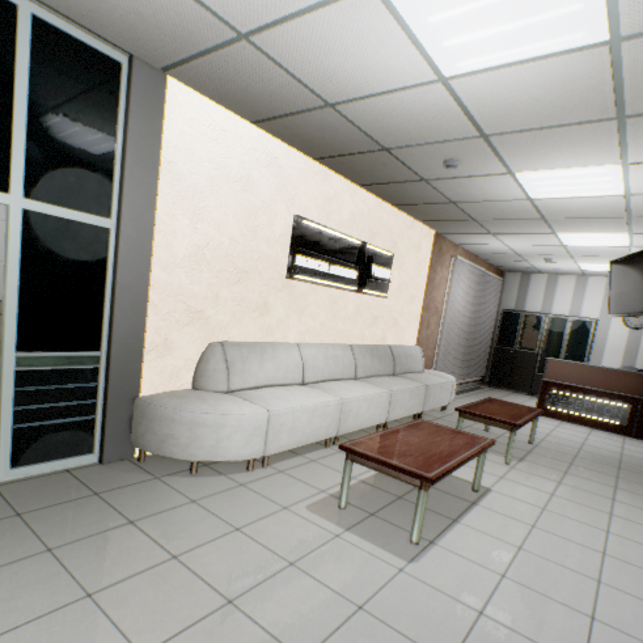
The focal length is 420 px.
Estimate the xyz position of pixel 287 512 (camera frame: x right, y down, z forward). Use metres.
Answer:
(-0.27, 1.48, 3.10)

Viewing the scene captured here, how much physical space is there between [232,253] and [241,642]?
11.2 feet

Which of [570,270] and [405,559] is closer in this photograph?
[405,559]

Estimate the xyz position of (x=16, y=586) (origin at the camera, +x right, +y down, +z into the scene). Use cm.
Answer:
(-154, 134, 195)

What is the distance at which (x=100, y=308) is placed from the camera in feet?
11.2

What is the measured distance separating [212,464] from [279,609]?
75.8 inches

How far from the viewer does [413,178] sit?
537 centimetres

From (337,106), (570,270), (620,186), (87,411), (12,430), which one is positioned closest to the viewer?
(12,430)

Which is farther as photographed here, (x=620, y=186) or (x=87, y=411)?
(x=620, y=186)

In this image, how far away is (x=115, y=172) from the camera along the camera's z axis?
11.2 feet

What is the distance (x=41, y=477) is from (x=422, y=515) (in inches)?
114

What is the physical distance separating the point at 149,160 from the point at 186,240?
71 cm

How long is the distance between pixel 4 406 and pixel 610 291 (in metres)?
7.81

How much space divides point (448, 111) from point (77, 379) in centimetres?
373

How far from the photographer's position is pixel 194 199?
3952mm

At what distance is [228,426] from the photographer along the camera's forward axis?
351cm

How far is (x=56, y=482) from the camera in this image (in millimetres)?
3040

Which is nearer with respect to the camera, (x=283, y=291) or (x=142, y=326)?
(x=142, y=326)

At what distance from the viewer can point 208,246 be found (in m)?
4.13

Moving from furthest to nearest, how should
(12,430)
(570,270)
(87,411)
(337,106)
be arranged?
(570,270) → (337,106) → (87,411) → (12,430)

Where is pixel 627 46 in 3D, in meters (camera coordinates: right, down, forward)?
(1.75, -1.55, 2.61)

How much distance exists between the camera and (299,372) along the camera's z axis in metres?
5.04

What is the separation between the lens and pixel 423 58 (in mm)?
2966
